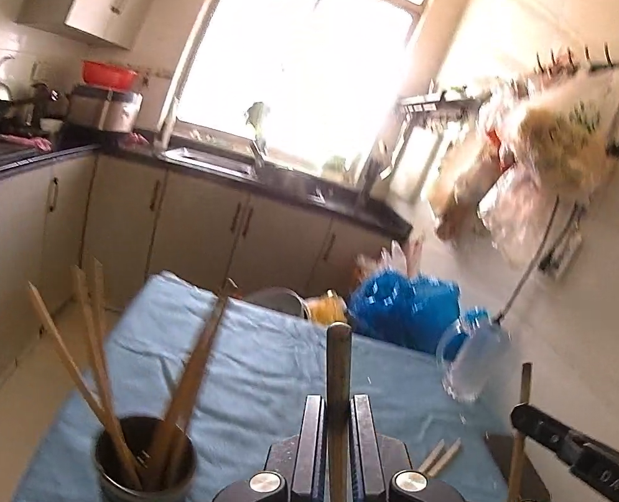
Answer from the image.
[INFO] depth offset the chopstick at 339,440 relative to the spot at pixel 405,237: -154.4 cm.
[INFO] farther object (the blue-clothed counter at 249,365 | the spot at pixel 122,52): The spot at pixel 122,52.
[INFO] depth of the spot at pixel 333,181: 211.1 cm.
